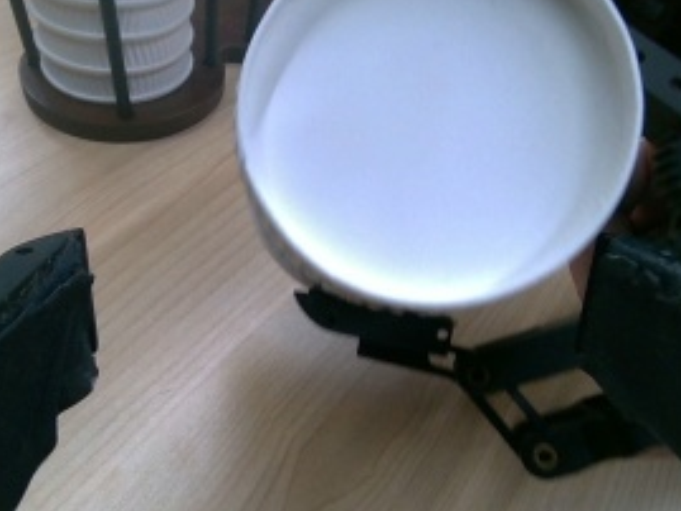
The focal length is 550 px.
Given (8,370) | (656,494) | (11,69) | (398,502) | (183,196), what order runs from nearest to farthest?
1. (8,370)
2. (398,502)
3. (656,494)
4. (183,196)
5. (11,69)

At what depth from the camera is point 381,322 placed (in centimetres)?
14.4

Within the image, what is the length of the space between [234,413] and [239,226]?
8.7cm

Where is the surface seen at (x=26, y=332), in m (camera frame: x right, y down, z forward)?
(-0.045, 0.011, 0.074)

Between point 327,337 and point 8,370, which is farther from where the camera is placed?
point 327,337

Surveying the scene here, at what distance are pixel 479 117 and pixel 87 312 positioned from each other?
0.280 feet

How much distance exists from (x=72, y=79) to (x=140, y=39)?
0.042 m

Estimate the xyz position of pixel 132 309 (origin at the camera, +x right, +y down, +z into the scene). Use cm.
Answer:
(-7.9, 2.1, 20.2)

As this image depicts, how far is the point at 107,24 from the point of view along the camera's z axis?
21.8 centimetres

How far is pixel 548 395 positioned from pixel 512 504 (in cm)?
4.2

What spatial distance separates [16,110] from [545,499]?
0.287 metres

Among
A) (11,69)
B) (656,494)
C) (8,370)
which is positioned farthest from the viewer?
(11,69)

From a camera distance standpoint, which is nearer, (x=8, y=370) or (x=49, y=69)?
(x=8, y=370)

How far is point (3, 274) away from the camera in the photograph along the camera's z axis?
3.00 inches

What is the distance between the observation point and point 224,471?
0.171 metres

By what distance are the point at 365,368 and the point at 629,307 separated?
0.128 metres

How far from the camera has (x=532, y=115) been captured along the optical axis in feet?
0.379

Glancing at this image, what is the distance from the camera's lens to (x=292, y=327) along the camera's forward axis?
21.1cm

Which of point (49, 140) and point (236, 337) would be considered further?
point (49, 140)

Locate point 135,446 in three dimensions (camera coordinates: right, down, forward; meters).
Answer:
(-0.066, 0.061, 0.170)

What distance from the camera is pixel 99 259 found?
0.213 m

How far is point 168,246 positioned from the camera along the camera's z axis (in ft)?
0.735

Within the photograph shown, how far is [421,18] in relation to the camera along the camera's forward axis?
11.5cm
